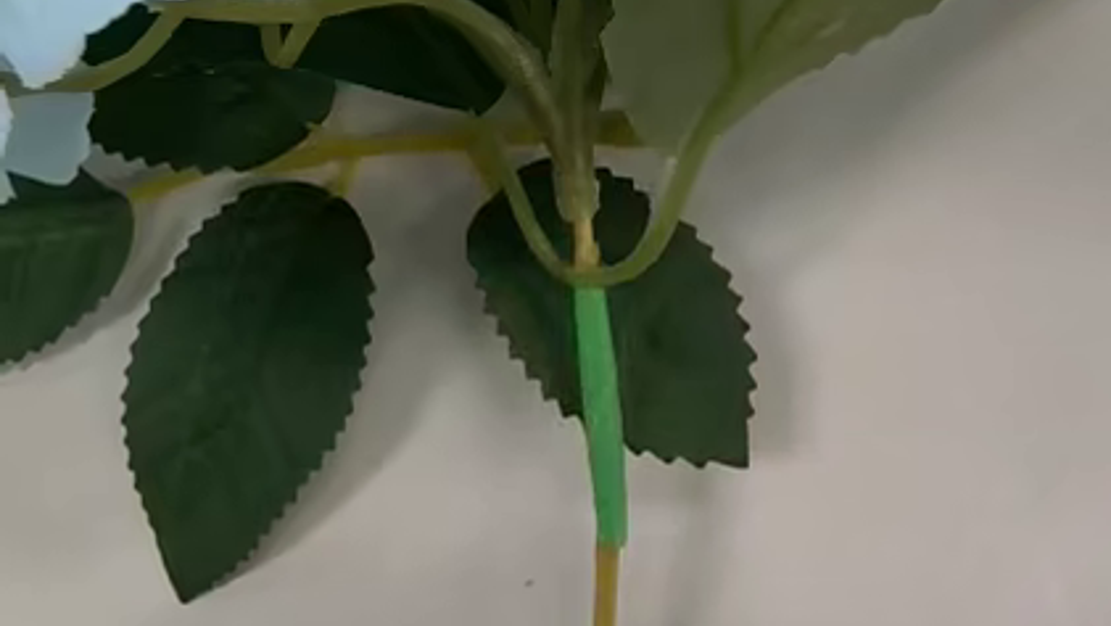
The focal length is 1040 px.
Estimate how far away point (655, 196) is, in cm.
13.4
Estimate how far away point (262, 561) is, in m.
0.145
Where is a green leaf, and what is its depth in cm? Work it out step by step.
Position in the image: (262, 342)
Opposite edges: (158, 543), (332, 195)
Span in pixels = √((332 - 158)² + (543 - 195)²) = 389 px
Real span ≈ 5.4 cm
Distance from the camera = focal length × real span / span in pixels = 1040 × 5.4 / 389 = 14.4 cm
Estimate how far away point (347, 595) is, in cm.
14.4
